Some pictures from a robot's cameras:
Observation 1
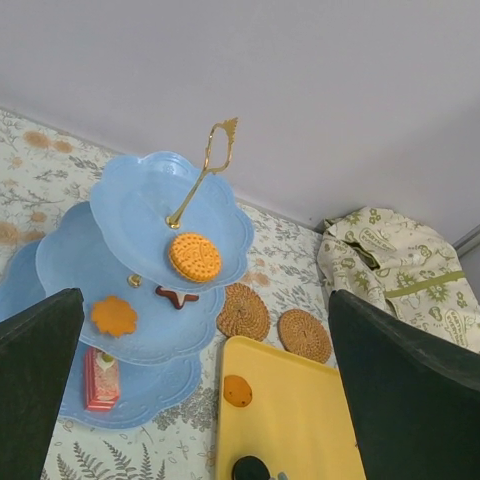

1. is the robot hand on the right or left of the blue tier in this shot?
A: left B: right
B
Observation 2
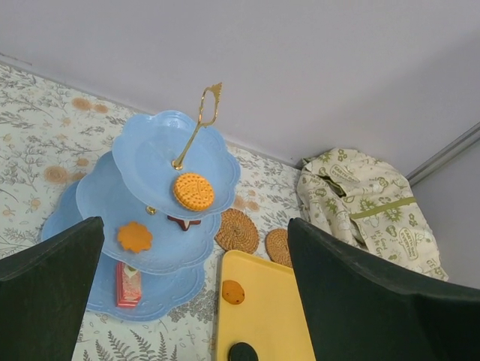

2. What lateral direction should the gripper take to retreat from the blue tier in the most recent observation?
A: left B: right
B
